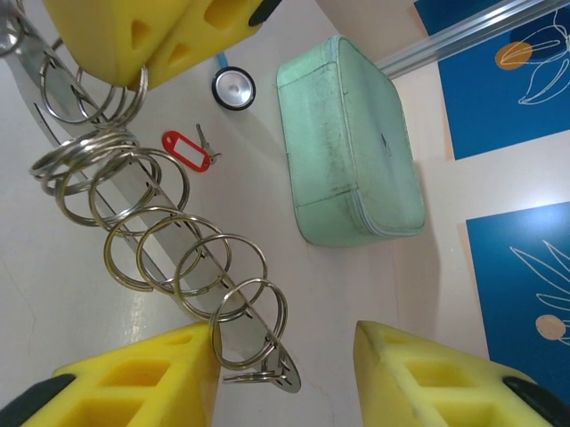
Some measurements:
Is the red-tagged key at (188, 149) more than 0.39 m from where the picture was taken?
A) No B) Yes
A
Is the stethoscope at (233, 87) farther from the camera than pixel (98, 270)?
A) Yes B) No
A
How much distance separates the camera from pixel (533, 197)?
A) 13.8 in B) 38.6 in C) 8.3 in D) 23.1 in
D
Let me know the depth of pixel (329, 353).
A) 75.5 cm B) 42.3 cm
B
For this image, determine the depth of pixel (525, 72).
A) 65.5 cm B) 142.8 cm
A
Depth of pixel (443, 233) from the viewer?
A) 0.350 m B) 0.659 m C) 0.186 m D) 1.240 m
B
